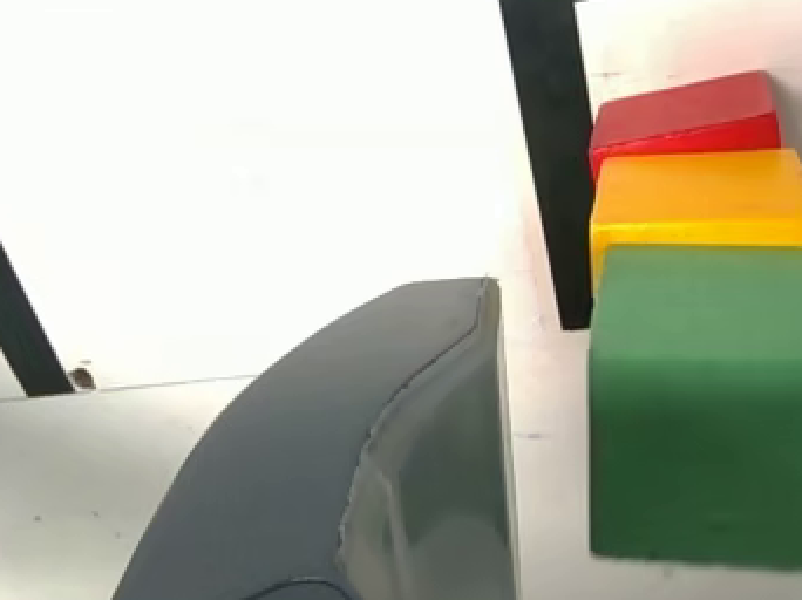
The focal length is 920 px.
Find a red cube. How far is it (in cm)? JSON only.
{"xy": [725, 113], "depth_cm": 19.8}
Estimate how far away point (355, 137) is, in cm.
24.8
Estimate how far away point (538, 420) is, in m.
0.28
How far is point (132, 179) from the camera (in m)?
0.27
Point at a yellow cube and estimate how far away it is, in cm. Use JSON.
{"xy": [746, 198], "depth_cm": 16.9}
